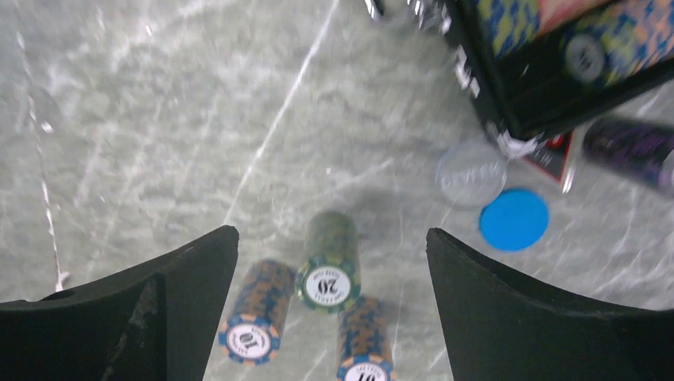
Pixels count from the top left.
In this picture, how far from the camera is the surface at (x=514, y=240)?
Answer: 26.1 cm.
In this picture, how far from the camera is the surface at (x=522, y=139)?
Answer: 20.5 cm.
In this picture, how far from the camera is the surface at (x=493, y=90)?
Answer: 19.2 cm.
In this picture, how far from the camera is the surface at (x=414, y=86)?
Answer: 23.0 cm.
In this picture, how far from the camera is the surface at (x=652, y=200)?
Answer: 25.4 cm.
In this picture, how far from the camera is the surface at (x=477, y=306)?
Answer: 9.0 cm.
